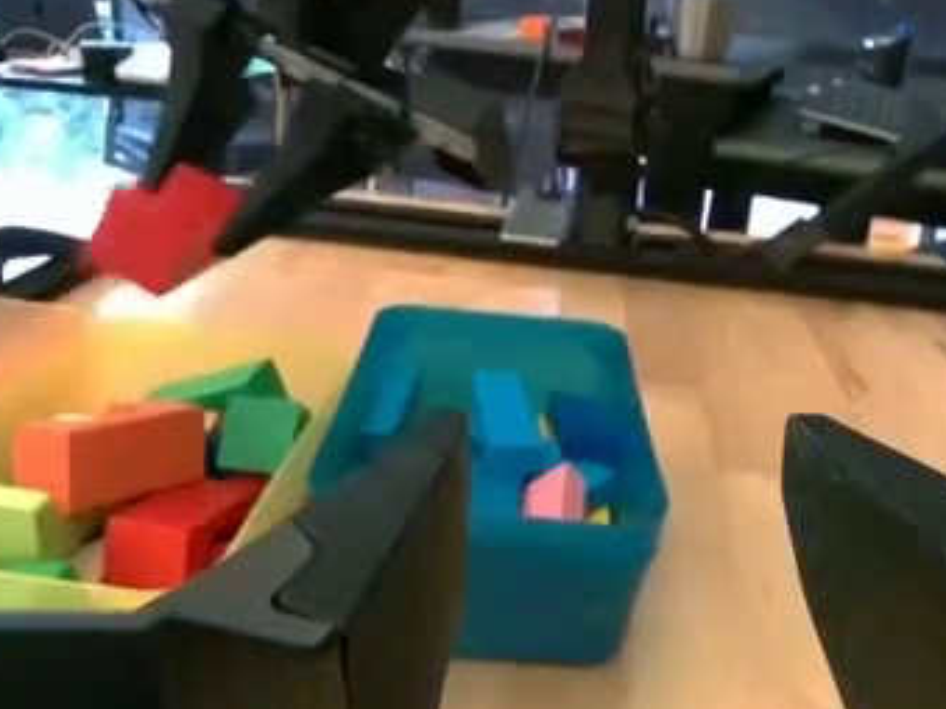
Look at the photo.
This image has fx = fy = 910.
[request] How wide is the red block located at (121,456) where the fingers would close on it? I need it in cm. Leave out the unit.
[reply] 3.2
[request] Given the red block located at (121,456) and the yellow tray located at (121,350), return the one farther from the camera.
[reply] yellow tray
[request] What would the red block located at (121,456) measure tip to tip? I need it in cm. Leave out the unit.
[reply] 6.8
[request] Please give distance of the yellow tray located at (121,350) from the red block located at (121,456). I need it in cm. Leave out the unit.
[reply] 11.1
